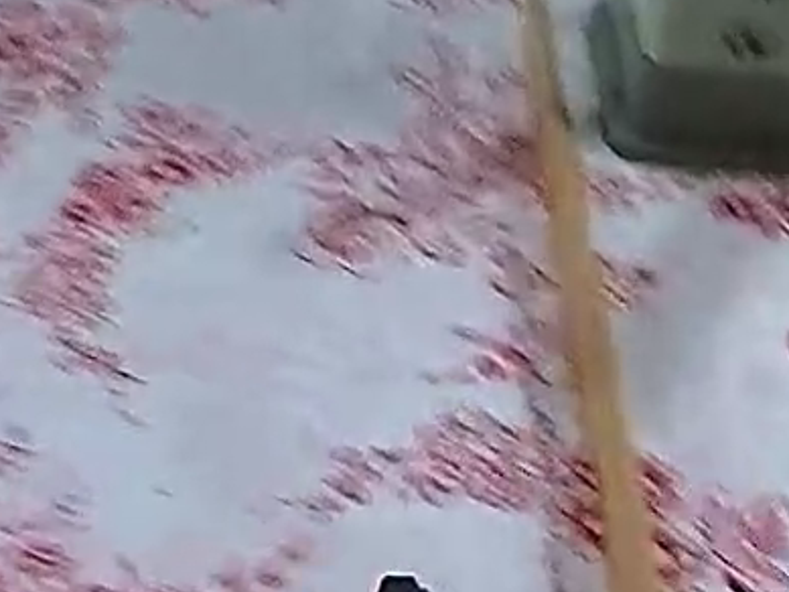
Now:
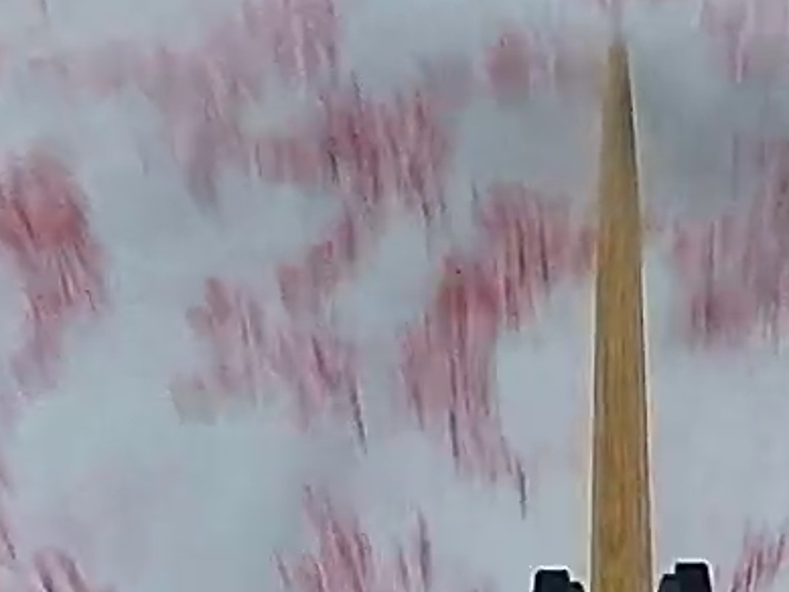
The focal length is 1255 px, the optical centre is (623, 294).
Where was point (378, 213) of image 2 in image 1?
[31, 119]
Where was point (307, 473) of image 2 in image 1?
out of view
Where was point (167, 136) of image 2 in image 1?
out of view
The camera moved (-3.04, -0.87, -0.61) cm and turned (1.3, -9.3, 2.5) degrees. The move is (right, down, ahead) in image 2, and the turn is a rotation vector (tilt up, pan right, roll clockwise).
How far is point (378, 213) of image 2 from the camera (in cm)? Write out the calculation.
Match in image 1: (31, 119)
Lens distortion: too large to triangulate
Estimated depth ≈ 24.4 cm
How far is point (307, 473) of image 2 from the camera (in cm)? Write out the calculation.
Match in image 1: out of view, so can't triangulate
Estimated depth ≈ 20.0 cm
